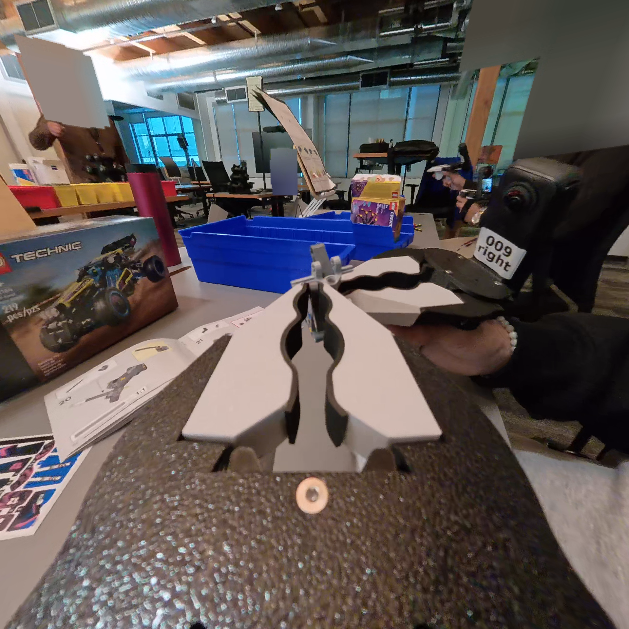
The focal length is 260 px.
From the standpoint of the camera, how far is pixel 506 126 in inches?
195.45

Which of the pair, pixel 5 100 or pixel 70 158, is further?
pixel 5 100

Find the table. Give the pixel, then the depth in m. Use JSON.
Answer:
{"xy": [218, 299], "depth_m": 0.467}

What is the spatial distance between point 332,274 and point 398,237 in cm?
66.0

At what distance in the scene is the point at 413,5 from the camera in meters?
3.799

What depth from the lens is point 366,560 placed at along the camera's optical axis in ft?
0.139

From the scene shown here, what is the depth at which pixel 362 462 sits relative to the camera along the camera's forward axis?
0.078 meters

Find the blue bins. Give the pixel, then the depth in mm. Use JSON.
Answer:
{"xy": [272, 248], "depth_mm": 436}

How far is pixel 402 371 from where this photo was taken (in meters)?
0.082

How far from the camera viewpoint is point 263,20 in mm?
4440

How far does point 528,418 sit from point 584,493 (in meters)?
1.140

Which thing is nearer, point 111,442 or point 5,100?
point 111,442

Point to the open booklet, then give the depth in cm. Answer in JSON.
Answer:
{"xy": [115, 374], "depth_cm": 27.3}

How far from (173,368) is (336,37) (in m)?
6.384

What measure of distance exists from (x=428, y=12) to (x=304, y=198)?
123.02 inches

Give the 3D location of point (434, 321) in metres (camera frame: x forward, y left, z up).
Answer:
(0.178, -0.081, -0.005)

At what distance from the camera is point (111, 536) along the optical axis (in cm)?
4.8

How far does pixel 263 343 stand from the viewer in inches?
3.65

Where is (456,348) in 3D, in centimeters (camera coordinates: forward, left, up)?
(21.6, -11.6, -2.8)

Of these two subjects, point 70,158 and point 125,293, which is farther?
point 70,158
